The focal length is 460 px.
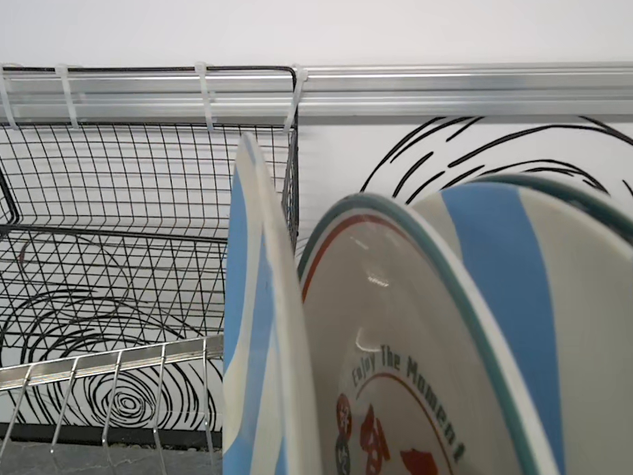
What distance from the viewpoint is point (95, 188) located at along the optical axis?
41.5cm

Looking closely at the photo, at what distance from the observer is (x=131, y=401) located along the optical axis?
59.6 cm

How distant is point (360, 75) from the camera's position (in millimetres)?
353

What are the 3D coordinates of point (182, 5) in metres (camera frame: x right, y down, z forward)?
(-0.103, -0.165, 0.354)

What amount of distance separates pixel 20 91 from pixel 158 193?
12.5 cm

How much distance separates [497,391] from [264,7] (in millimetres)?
343

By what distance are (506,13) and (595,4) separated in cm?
6.2

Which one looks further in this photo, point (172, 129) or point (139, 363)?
point (172, 129)

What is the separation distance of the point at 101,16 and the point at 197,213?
16.9 cm

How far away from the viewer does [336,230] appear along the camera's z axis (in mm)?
155

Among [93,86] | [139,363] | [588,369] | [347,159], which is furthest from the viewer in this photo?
[347,159]

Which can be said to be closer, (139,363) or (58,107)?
(139,363)

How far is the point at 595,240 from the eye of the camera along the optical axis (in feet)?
0.33

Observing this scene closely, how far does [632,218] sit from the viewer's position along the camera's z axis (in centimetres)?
10.1

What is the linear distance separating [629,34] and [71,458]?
697 millimetres

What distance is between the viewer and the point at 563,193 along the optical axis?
0.12 m

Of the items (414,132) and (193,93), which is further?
(414,132)

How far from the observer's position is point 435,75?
355 mm

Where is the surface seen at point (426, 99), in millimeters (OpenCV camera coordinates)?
(85, -100, 364)

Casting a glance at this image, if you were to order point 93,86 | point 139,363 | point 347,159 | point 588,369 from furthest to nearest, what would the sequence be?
point 347,159, point 93,86, point 139,363, point 588,369

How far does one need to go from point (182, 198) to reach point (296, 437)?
14.83 inches

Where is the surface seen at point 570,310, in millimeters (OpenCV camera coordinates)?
(59, 16, 108)

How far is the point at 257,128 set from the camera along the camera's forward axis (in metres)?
0.37
